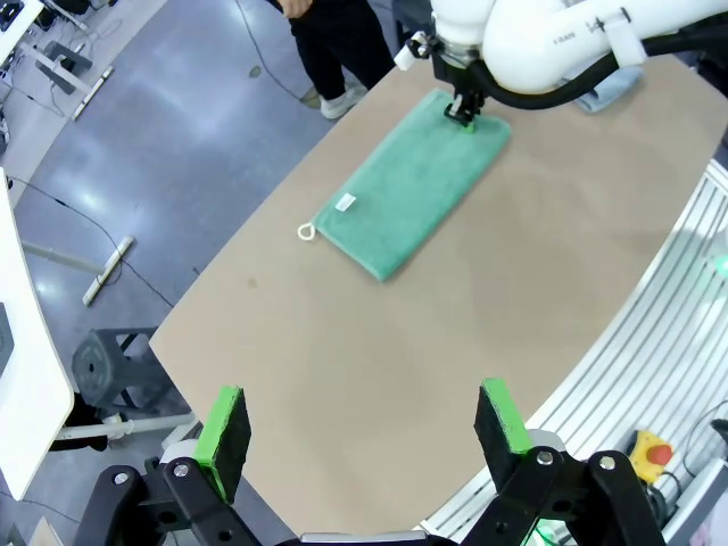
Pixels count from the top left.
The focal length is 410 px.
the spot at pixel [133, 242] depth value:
2.00 m
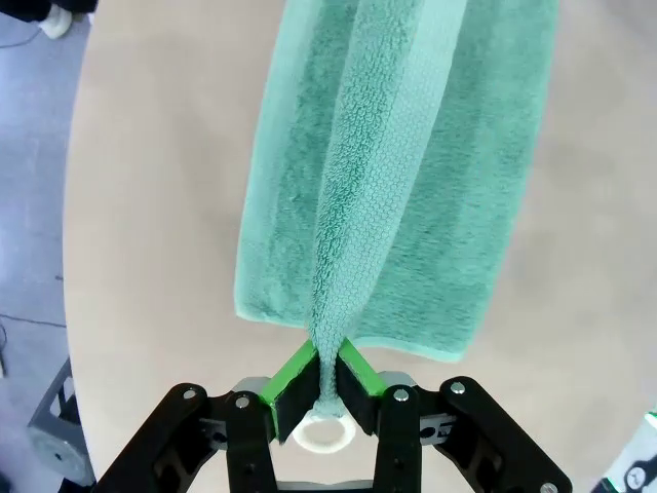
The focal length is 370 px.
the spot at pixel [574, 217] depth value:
0.21 m
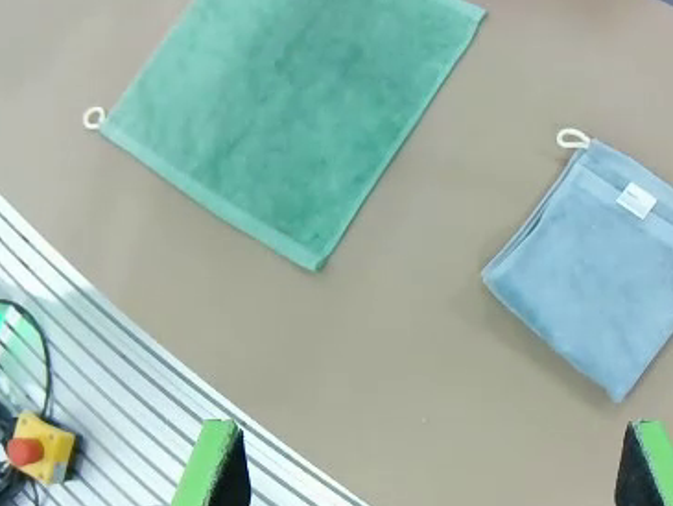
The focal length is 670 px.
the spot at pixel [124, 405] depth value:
0.84 m
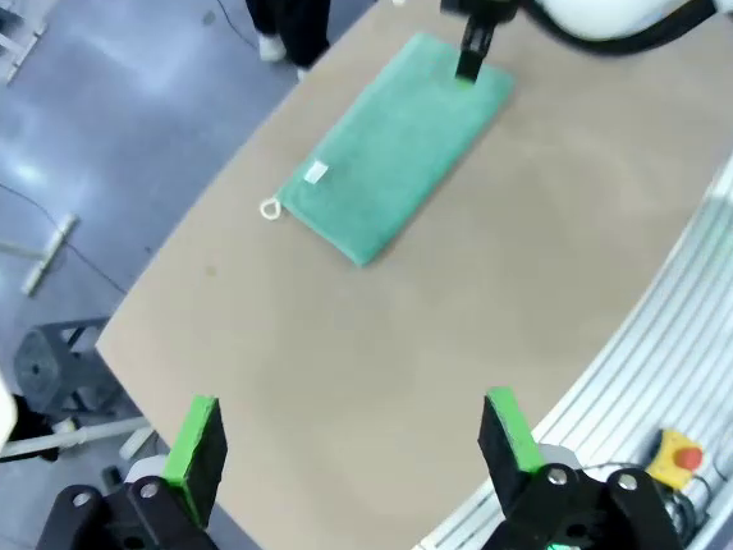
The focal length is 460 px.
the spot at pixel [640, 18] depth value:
0.35 m
